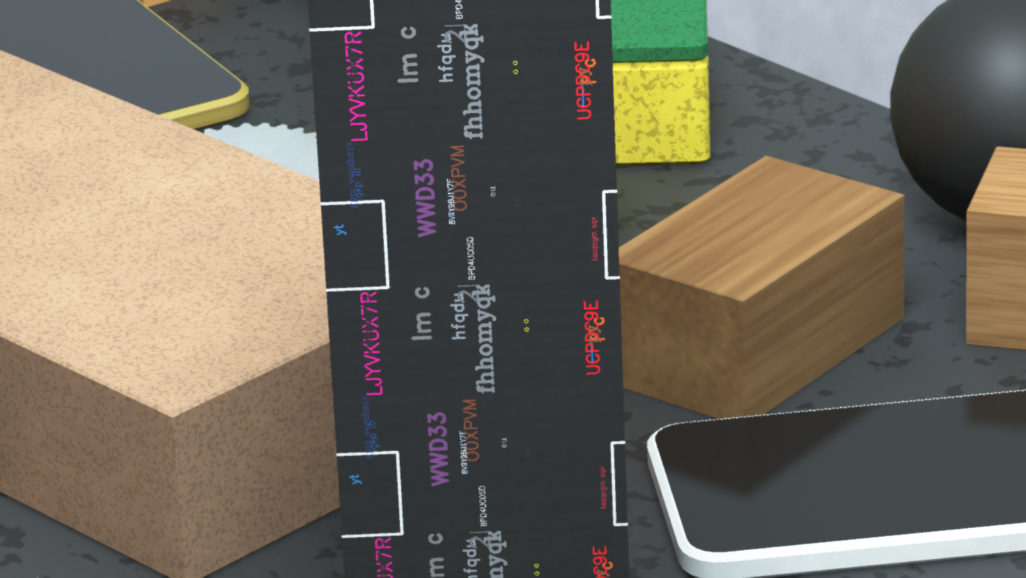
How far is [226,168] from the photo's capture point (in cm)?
126.5

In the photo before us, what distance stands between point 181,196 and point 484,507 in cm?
20.4

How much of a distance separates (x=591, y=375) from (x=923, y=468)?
0.15m

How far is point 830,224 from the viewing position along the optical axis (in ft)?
4.09

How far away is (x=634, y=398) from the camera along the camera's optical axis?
124.2 centimetres

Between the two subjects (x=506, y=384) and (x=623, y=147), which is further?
(x=623, y=147)

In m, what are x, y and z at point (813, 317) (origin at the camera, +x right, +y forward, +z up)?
(0.079, 1.238, -0.007)

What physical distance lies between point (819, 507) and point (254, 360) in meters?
0.15

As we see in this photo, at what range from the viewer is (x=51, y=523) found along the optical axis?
119.4 cm

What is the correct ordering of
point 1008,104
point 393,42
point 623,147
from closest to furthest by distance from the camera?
point 393,42 → point 1008,104 → point 623,147

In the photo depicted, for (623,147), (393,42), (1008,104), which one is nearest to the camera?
(393,42)

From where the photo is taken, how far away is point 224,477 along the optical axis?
1160mm

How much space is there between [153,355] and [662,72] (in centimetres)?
24.2

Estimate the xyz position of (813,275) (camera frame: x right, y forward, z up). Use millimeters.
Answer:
(79, 1233, 4)

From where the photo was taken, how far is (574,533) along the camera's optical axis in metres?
1.08

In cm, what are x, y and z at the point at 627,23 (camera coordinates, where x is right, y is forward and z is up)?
(3.3, 136.5, 7.8)

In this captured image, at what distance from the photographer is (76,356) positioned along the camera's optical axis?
1170 mm

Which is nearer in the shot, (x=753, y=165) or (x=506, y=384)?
(x=506, y=384)

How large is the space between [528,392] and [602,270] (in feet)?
0.12

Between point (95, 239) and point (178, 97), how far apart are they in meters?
0.18

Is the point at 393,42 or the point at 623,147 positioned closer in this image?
the point at 393,42

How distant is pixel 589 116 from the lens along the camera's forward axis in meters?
1.03

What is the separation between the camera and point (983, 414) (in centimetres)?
121.0
